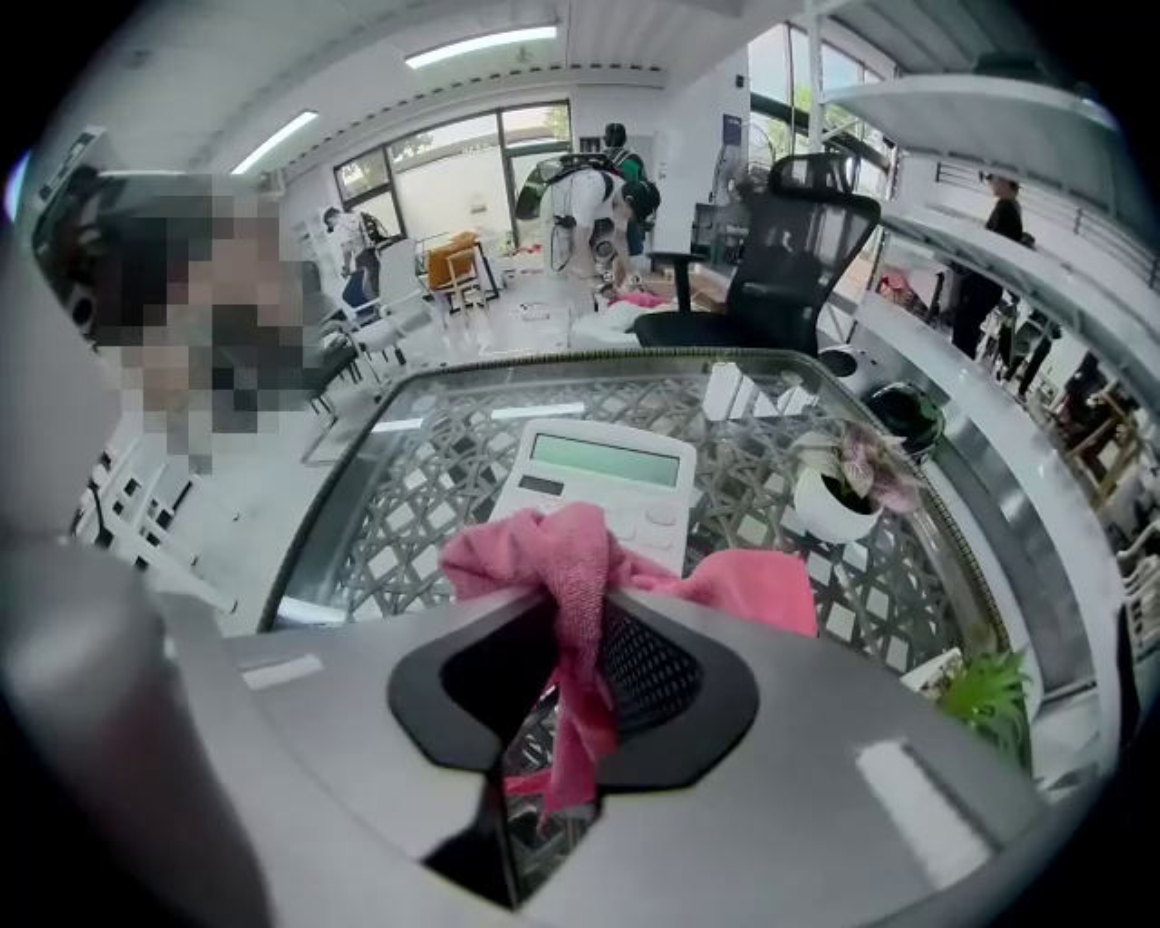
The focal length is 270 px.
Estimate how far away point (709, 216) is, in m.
2.785
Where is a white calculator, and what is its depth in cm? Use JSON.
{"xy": [597, 477], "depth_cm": 16.8}
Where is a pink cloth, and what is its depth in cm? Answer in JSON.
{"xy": [562, 555], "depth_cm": 9.8}
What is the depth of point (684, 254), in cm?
88.1
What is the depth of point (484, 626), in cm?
6.9
